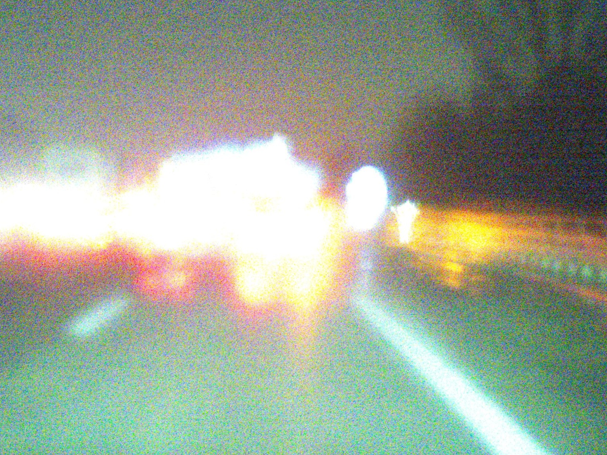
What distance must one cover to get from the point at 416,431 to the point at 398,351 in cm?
526

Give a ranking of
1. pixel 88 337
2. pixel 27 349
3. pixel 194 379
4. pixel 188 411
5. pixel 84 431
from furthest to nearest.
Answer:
pixel 88 337 → pixel 27 349 → pixel 194 379 → pixel 188 411 → pixel 84 431

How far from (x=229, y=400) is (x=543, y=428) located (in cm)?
265

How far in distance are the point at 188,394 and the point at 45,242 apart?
45465mm

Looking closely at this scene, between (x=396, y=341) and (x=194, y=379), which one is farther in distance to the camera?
(x=396, y=341)

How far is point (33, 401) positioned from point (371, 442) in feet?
9.95

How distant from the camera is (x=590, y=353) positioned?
14511 millimetres

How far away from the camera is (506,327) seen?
17.3 meters

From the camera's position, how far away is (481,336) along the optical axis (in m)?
16.5

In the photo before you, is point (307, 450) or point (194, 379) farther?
point (194, 379)

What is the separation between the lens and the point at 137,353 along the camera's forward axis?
556 inches

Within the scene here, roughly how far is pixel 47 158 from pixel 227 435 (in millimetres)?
47490

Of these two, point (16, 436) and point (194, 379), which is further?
point (194, 379)

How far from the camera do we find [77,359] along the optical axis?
13.1 m

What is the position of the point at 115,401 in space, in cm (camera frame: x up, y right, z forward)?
(-134, -146, 1059)

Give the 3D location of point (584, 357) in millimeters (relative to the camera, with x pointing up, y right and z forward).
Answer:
(-1361, 2957, 14371)

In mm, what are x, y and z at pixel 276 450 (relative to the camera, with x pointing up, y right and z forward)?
(-1404, -173, 8633)

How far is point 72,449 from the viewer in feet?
28.1

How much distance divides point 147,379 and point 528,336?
6.08m

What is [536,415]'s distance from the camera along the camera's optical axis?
10.2 m

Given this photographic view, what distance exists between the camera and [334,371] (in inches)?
505

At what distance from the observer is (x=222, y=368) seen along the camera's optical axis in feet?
43.2

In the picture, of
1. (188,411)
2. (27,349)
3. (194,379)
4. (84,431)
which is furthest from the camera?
(27,349)
